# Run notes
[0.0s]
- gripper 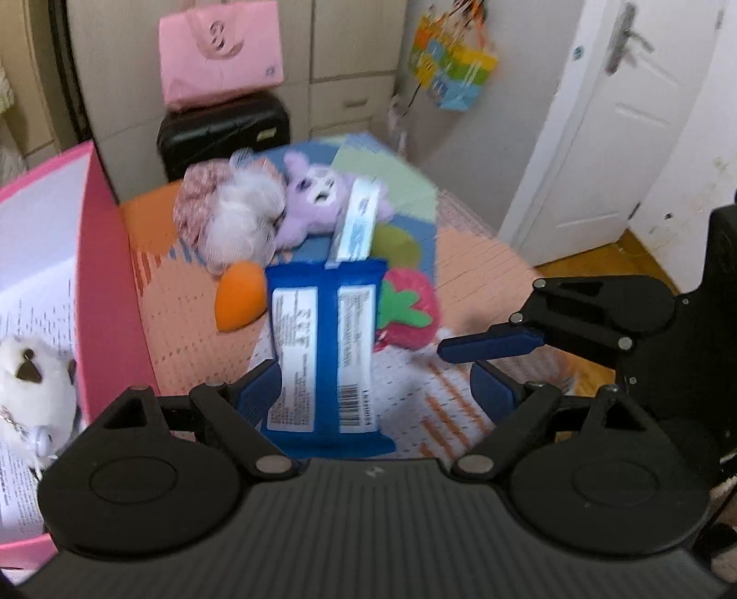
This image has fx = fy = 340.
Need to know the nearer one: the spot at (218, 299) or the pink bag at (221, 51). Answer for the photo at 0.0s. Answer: the spot at (218, 299)
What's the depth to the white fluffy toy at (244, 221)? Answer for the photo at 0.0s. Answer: 9 inches
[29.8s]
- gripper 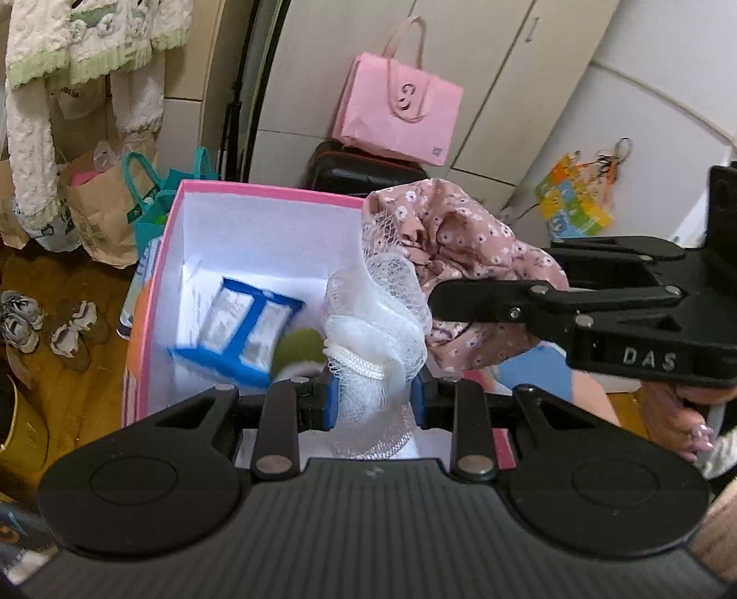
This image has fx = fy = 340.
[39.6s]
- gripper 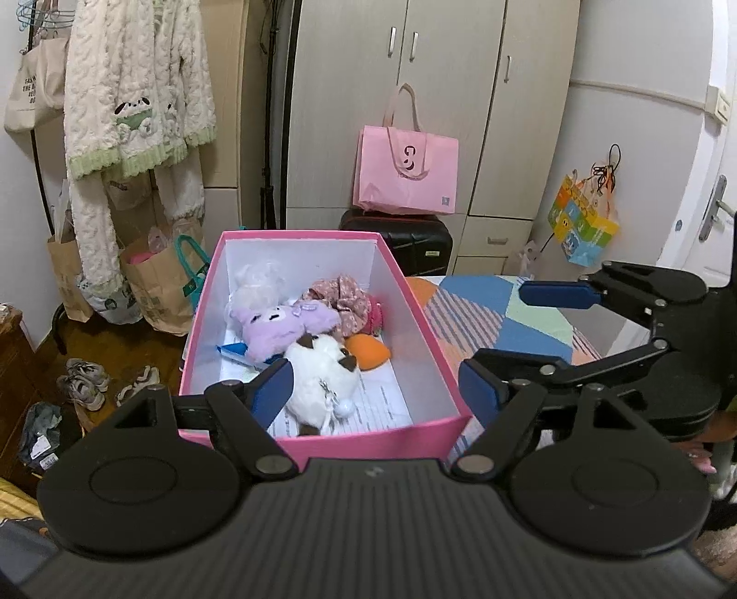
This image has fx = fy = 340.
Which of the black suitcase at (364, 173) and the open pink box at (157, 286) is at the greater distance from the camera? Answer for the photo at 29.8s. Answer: the black suitcase
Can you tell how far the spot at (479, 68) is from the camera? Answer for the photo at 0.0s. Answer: 28 inches
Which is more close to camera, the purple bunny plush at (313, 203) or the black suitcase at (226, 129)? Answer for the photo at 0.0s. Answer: the purple bunny plush
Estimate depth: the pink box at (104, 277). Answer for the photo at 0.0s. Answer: 7 inches
